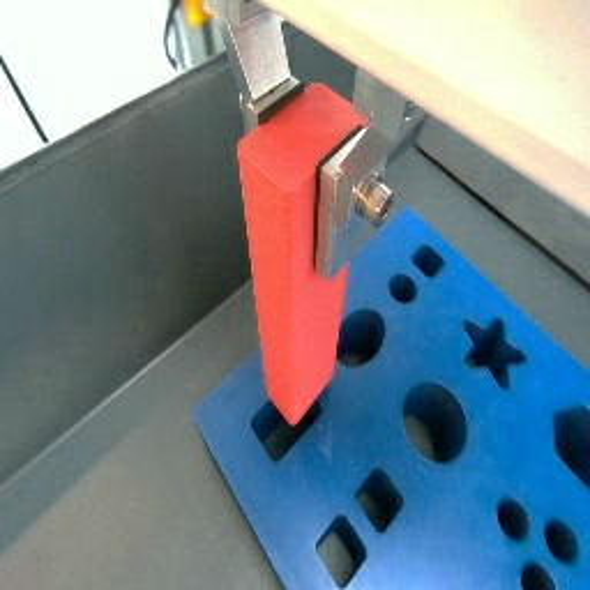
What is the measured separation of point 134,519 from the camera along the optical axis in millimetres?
261

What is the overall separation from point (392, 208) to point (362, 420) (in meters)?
0.217

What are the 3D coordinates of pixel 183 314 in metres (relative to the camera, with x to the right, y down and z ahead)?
(-0.094, 0.013, 0.321)

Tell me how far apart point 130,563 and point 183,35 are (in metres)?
0.308

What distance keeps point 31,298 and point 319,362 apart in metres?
0.195

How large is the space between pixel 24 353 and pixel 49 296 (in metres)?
0.036

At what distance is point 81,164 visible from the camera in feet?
0.757

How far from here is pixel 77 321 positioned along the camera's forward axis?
0.263 meters

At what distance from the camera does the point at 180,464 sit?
0.914ft

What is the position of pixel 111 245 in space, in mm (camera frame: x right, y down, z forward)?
(-129, -27, 261)

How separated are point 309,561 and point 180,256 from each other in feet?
0.644

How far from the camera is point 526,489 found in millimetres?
221

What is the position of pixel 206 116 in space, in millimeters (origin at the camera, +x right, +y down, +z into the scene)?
(-62, -102, 272)

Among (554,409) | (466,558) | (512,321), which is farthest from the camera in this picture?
(512,321)

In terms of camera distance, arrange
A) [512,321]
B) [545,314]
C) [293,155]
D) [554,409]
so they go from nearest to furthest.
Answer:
[293,155] → [554,409] → [512,321] → [545,314]

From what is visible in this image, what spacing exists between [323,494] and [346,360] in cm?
10.7

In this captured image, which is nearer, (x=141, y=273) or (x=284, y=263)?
(x=284, y=263)

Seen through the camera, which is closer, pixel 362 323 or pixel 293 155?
pixel 293 155

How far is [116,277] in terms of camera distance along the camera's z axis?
10.67 inches

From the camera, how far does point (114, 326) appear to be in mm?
283

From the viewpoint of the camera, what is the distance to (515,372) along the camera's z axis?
0.838ft

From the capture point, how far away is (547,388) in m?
0.250

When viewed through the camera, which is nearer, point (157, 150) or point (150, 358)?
point (157, 150)
